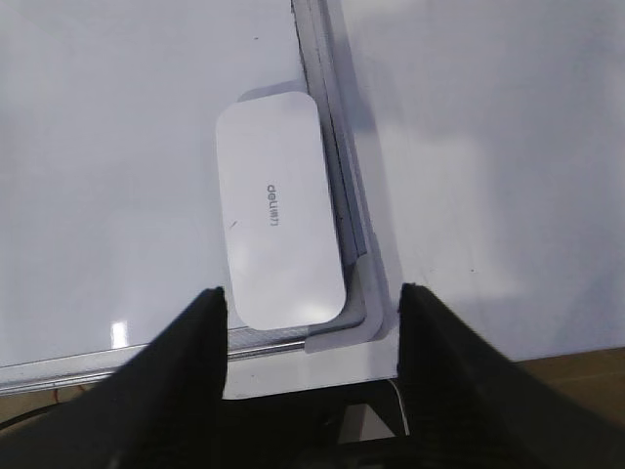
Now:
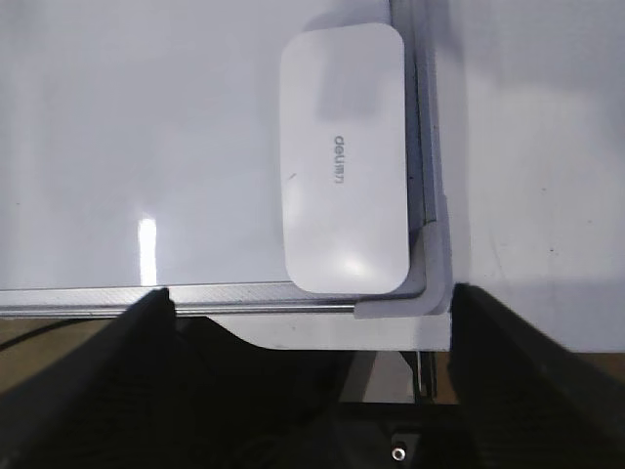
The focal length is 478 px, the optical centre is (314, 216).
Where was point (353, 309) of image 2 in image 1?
[303, 344]
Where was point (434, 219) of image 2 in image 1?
[365, 251]
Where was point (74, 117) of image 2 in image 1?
[33, 202]
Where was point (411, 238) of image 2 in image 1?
[346, 271]
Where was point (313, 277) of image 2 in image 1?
[261, 316]
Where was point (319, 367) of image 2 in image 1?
[280, 411]
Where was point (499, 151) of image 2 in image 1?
[414, 188]
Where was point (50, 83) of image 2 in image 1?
[10, 174]
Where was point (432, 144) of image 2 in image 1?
[355, 187]
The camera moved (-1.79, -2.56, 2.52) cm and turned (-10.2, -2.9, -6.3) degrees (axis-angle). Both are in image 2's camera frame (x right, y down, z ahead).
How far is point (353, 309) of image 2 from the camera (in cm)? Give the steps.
Match in image 1: (303, 344)
Lens distortion: small
Without the rotation = (303, 344) rotated by (10.2, 2.9, 6.3) degrees = (318, 256)
Parallax in y = 256 - 309 = -53 px
Pixels from centre = 256 - 216 = 40 px
Depth = (focal length * move down - pixels from centre * move ahead) / parallax = (478 * (-2.56) - 40 * 2.52) / (-53) = (-1223.68 - 100.8) / (-53) = -1324.48 / (-53) = 25.0 cm
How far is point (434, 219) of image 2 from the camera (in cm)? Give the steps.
Match in image 1: (365, 251)
Lens distortion: small
Without the rotation = (365, 251) rotated by (10.2, 2.9, 6.3) degrees = (390, 173)
Parallax in y = 173 - 219 = -46 px
Pixels from centre = 173 - 216 = -43 px
Depth = (focal length * move down - pixels from centre * move ahead) / parallax = (478 * (-2.56) - (-43) * 2.52) / (-46) = (-1223.68 - (-108.36)) / (-46) = -1115.32 / (-46) = 24.2 cm
